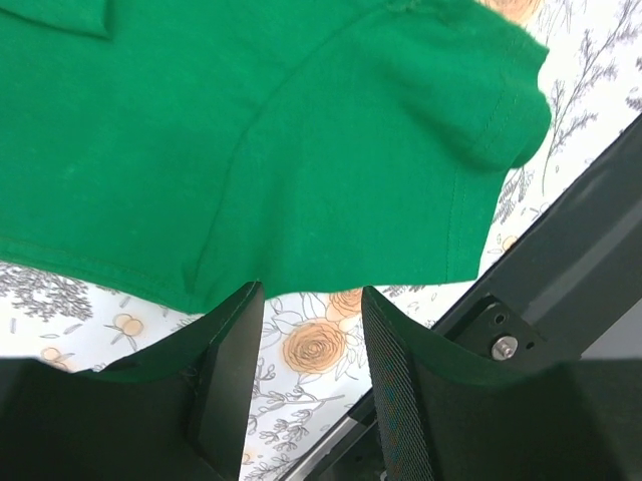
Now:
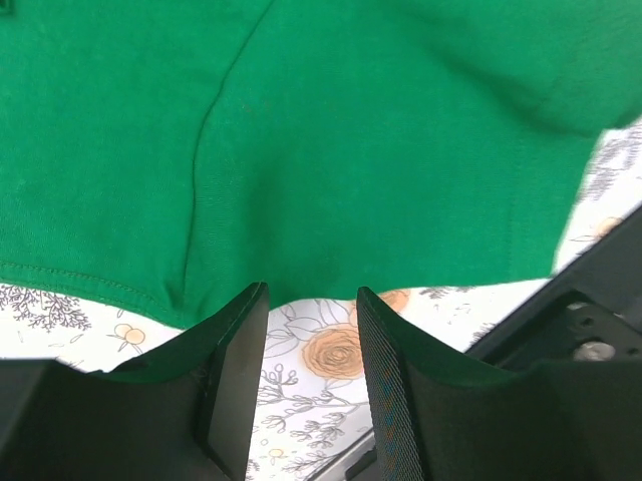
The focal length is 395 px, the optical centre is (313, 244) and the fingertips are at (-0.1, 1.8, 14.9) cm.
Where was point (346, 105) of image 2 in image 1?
[343, 137]
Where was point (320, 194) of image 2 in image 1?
[317, 203]
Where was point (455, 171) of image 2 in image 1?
[413, 193]
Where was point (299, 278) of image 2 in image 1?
[292, 272]
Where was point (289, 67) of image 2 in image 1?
[309, 105]
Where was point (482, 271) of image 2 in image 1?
[428, 272]
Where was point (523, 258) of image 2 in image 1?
[457, 263]
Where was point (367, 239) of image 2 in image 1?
[348, 242]
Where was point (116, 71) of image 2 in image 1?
[181, 90]
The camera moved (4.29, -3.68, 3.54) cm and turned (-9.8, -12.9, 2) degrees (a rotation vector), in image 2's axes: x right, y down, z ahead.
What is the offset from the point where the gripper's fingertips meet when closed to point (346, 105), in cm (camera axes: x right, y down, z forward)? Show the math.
Match in image 1: (343, 137)
Lens distortion: small
With the camera's turn undone = (343, 137) rotated by (9.8, 12.9, -2) degrees = (435, 50)
Parallax in x = 435 − 346 = 89 px
Pixels from centre = 435 − 313 = 122 px
Depth = (focal length × move right − pixels from centre × move ahead) ÷ parallax = (395 × 4.29 − 122 × 3.54) ÷ 89 = (1694.55 − 431.88) ÷ 89 = 1262.67 ÷ 89 = 14.2 cm
Right of the camera = (x − centre x) × depth ÷ focal length = (346 − 313) × 14.2 ÷ 395 = 1.2 cm
Down from the camera = (y − centre y) × depth ÷ focal length = (105 − 244) × 14.2 ÷ 395 = -5.0 cm
From the fingertips = (right, down, depth) − fingertips = (1.2, -5.0, 14.2) − (-0.1, 1.8, 14.9) = (1.3, -6.8, -0.7) cm
Would the fingertips close on that exact spot? no
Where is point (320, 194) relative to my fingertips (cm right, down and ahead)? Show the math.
Match in image 1: (317, 203)
Lens distortion: small
With the camera's turn undone = (317, 203) rotated by (9.8, 12.9, -2) degrees = (407, 129)
Parallax in x = 407 − 320 = 87 px
Pixels from centre = 407 − 313 = 94 px
Depth = (focal length × move right − pixels from centre × move ahead) ÷ parallax = (395 × 4.29 − 94 × 3.54) ÷ 87 = (1694.55 − 332.76) ÷ 87 = 1361.79 ÷ 87 = 15.7 cm
Right of the camera = (x − centre x) × depth ÷ focal length = (320 − 313) × 15.7 ÷ 395 = 0.3 cm
Down from the camera = (y − centre y) × depth ÷ focal length = (194 − 244) × 15.7 ÷ 395 = -2.0 cm
From the fingertips = (right, down, depth) − fingertips = (0.3, -2.0, 15.7) − (-0.1, 1.8, 14.9) = (0.4, -3.8, 0.8) cm
Would the fingertips close on that exact spot? no
